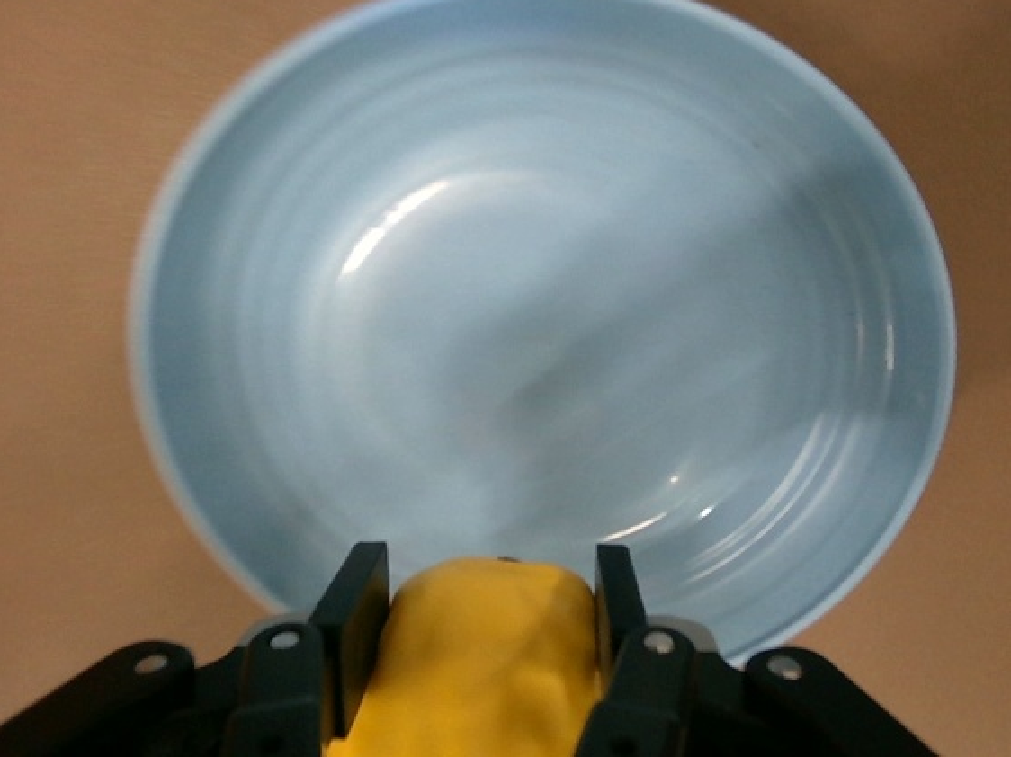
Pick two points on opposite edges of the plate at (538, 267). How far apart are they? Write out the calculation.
Physical size ~ 20.2 cm
Edge pixels: (139, 258), (951, 348)
Size in the image = sqrt((951 - 139)**2 + (348 - 258)**2) = 817 px
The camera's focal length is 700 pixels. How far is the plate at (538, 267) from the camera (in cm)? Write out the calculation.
Depth = focal length * physical size / size in the image = 700 * 20.2 / 817 = 17.3 cm
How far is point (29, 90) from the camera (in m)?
0.18
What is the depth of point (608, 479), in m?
0.21
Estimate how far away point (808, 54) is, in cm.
17.1
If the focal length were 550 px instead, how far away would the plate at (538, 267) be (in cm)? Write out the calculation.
Depth = focal length * physical size / size in the image = 550 * 20.2 / 817 = 13.6 cm
